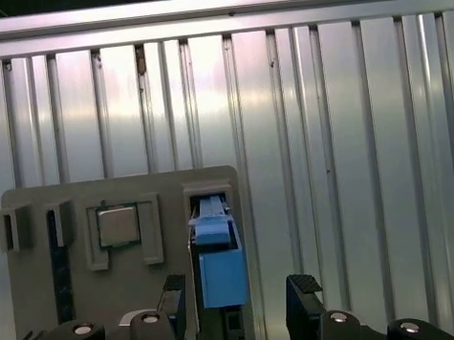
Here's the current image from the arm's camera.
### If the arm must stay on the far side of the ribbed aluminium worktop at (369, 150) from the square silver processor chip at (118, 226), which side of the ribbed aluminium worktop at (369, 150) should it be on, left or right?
Right

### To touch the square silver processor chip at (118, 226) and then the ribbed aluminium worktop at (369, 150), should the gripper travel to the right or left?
Right

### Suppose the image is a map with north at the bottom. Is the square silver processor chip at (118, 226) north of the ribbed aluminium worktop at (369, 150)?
Yes

